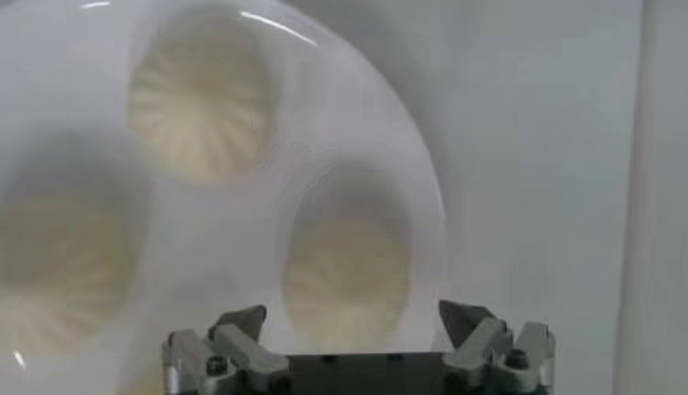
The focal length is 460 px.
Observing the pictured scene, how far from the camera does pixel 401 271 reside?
0.999 feet

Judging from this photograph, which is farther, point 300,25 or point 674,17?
point 674,17

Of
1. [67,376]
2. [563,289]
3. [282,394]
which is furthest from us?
[563,289]

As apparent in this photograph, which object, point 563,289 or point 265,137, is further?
point 563,289

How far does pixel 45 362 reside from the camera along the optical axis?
250mm

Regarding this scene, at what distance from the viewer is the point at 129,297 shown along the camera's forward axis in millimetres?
264

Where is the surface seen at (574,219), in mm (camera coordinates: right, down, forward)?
(175, 17, 349)

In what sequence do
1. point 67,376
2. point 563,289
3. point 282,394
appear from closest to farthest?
point 282,394
point 67,376
point 563,289

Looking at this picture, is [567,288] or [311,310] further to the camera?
[567,288]

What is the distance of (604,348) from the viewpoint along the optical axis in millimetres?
356

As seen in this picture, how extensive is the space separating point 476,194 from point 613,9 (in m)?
0.185

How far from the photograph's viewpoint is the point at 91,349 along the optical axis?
0.258 m

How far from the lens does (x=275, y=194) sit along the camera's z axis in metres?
0.287

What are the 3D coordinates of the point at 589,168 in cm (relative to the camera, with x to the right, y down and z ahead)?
(18.8, -2.2, 35.2)

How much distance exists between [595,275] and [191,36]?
0.332 m

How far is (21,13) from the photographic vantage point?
9.18 inches

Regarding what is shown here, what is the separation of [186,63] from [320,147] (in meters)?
0.092

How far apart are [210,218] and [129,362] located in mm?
96

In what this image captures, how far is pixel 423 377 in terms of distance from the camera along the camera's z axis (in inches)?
6.03

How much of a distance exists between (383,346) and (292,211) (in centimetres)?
11.0

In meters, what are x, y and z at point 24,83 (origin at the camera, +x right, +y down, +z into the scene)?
(-0.167, -0.060, 0.240)

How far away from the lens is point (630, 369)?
0.361 meters

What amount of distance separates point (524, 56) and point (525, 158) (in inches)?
2.91
